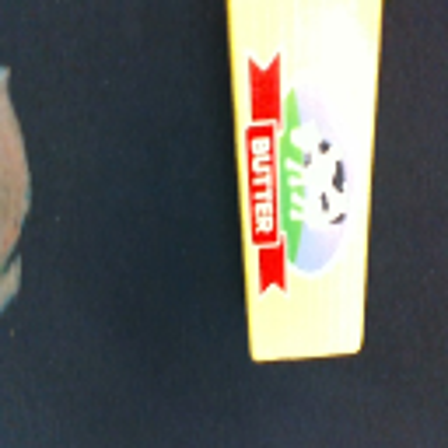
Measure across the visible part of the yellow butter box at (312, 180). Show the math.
Actual size: about 3.3 cm
Opposite edges: (239, 180), (369, 180)
Size in the image = 369 - 239 = 130 px
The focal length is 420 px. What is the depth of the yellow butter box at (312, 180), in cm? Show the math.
Distance = focal length * actual size / size in the image = 420 * 3.3 / 130 = 10.7 cm
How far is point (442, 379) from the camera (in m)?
0.16
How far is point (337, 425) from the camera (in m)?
0.16
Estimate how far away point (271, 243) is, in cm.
11.6
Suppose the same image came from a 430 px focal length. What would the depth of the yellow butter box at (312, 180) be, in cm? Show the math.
Distance = focal length * actual size / size in the image = 430 * 3.3 / 130 = 10.9 cm
